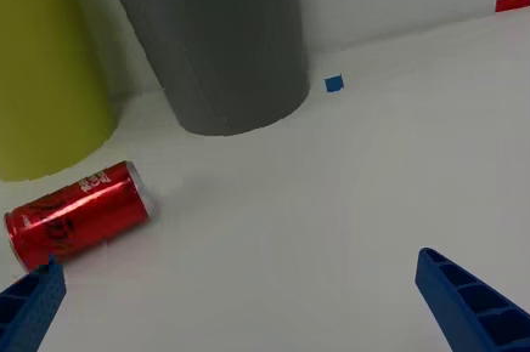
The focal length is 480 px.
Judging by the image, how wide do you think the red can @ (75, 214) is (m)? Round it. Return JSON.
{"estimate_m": 0.05}
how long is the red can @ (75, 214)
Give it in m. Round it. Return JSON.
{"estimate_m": 0.10}
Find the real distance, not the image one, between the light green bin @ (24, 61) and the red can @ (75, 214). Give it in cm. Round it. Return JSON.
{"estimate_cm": 19}
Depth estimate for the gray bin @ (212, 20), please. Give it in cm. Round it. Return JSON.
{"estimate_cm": 42}
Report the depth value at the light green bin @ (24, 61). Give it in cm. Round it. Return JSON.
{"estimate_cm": 46}
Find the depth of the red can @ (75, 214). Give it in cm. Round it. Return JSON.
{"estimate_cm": 35}
